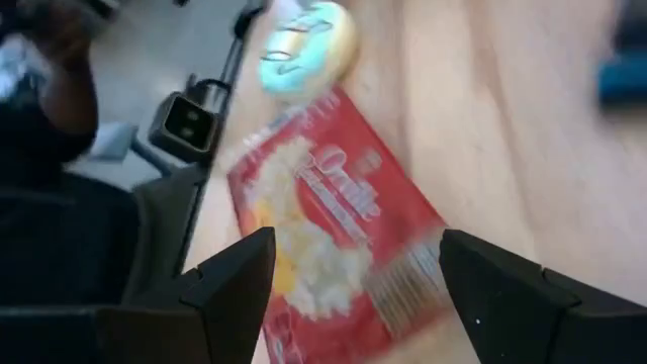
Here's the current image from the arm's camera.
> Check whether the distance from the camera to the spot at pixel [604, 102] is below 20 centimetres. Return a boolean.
True
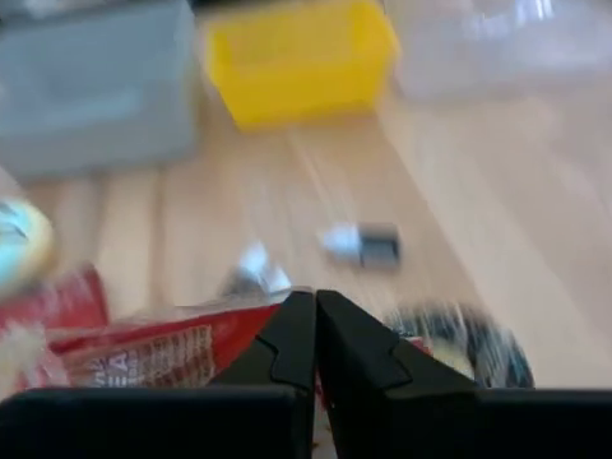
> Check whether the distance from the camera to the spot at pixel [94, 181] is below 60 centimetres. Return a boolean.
True
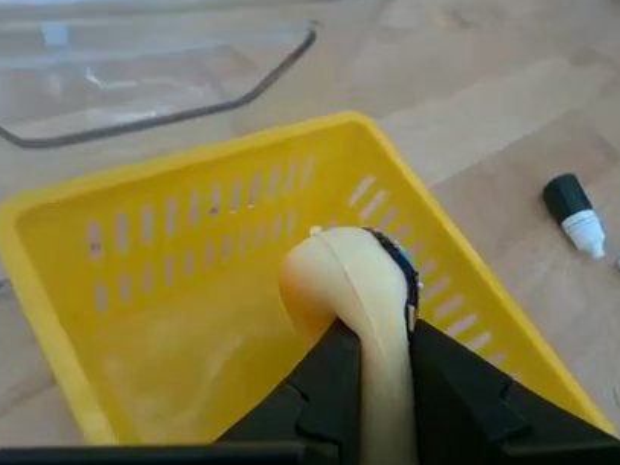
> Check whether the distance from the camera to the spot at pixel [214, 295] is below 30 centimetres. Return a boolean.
True
